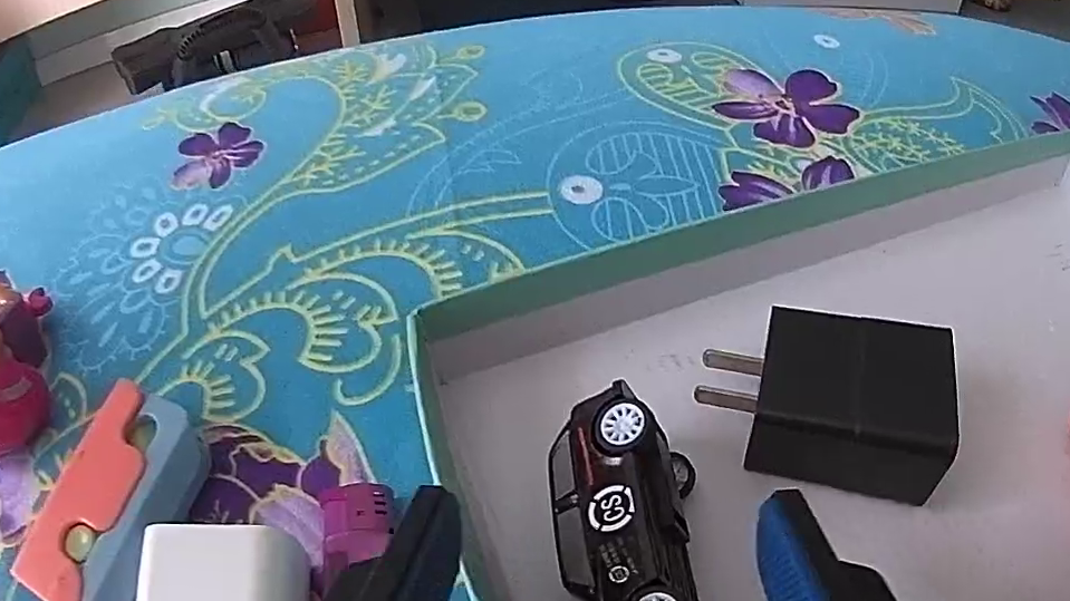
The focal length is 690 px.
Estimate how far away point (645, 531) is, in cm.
13.1
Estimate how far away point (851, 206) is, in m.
0.22
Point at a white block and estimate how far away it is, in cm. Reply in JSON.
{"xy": [209, 584], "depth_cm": 12.9}
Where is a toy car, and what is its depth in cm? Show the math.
Position in the image: (618, 478)
Opposite edges: (561, 567), (689, 537)
Span in the image = sqrt((689 - 561)^2 + (567 - 537)^2) = 131 px
Physical span ≈ 2.8 cm
Distance from the camera = focal length * physical span / span in the image = 690 * 2.8 / 131 = 14.7 cm
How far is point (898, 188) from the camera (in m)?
0.22
